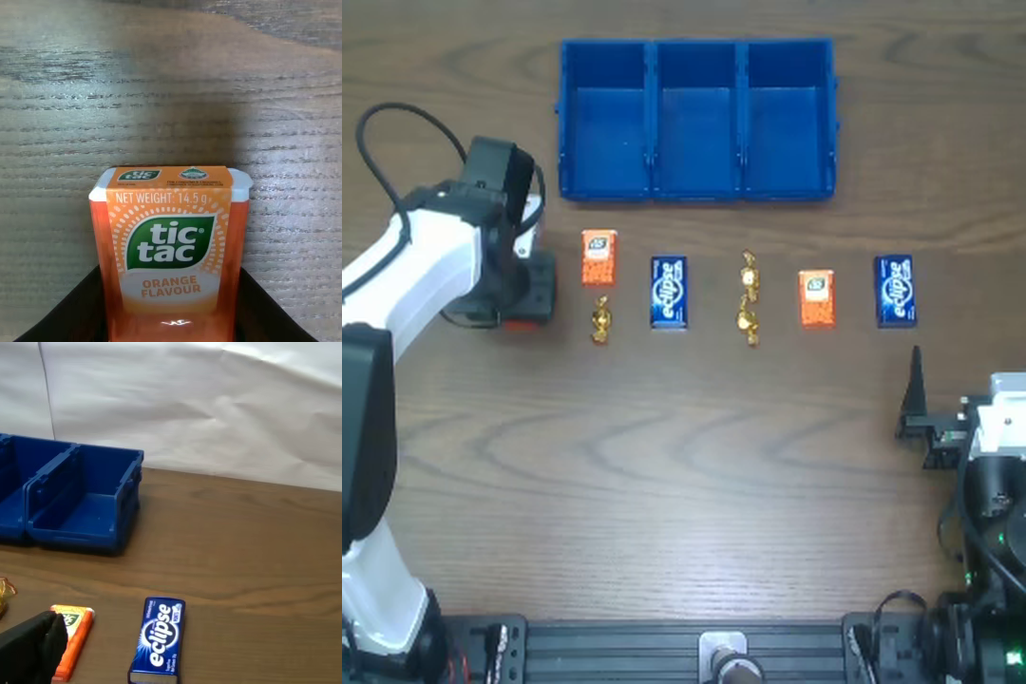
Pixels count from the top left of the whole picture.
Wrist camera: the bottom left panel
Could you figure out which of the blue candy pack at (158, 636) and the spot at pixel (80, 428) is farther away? the spot at pixel (80, 428)
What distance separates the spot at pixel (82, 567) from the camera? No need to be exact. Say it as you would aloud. thirty-seven centimetres
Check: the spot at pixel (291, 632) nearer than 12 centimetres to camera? no
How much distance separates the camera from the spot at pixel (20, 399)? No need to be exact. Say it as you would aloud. fifty-seven centimetres
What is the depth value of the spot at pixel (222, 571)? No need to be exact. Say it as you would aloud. thirty-seven centimetres
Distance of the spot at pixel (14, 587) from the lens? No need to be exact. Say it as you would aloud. thirty-three centimetres
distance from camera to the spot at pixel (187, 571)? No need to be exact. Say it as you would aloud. thirty-seven centimetres
